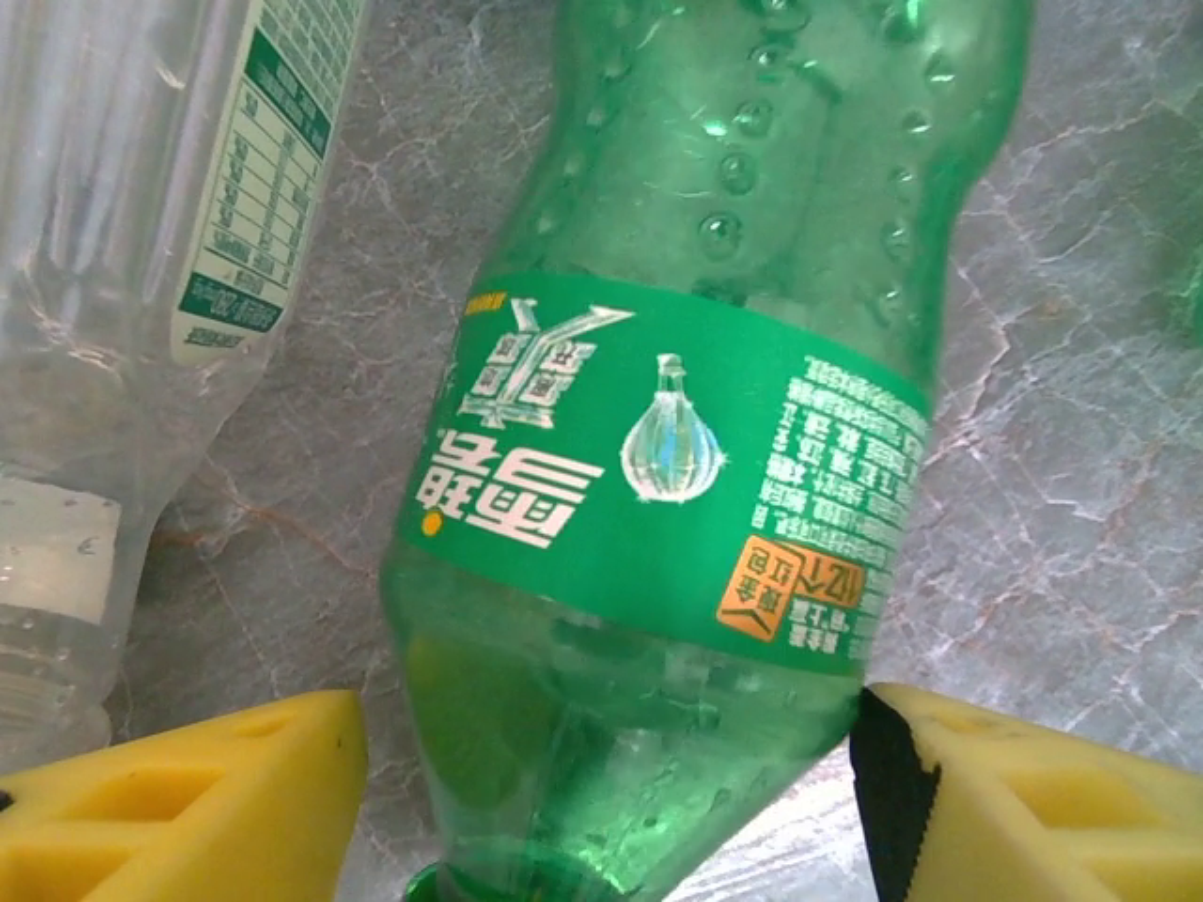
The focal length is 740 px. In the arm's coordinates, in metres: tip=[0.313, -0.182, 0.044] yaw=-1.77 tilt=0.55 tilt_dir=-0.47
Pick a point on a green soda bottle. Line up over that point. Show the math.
Green soda bottle: at (636, 574)
Where the gripper would land: (601, 726)
Offset right in the image: about 0.000 m
Offset up in the image: about 0.022 m
Image right, in the arm's axes = (cos(yaw), sin(yaw)) = (cos(-1.77), sin(-1.77)) = (-0.198, -0.980)
Image up, in the arm's axes = (-sin(yaw), cos(yaw)) = (0.980, -0.198)
Move = offset right * image right + offset up * image up = 0.000 * (-0.198, -0.980) + 0.022 * (0.980, -0.198) = (0.022, -0.004) m
New position = tip + move = (0.313, -0.182) + (0.022, -0.004) = (0.335, -0.186) m
Length of the move = sqrt(0.022^2 + (-0.004)^2) = 0.022 m
Lined up before moving (within 0.02 m)? 0.022 >= 0.02, so no
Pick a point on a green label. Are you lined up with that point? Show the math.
Green label: at (687, 468)
Where the gripper would land: (601, 726)
Offset right in the image: about 0.005 m
Offset up in the image: about 0.032 m
Image right, in the arm's axes = (cos(yaw), sin(yaw)) = (cos(-1.77), sin(-1.77)) = (-0.198, -0.980)
Image up, in the arm's axes = (-sin(yaw), cos(yaw)) = (0.980, -0.198)
Move = offset right * image right + offset up * image up = 0.005 * (-0.198, -0.980) + 0.032 * (0.980, -0.198) = (0.030, -0.011) m
New position = tip + move = (0.313, -0.182) + (0.030, -0.011) = (0.343, -0.193) m
Length of the move = sqrt(0.030^2 + (-0.011)^2) = 0.032 m
Lined up (within 0.02 m)? 0.032 >= 0.02, so no
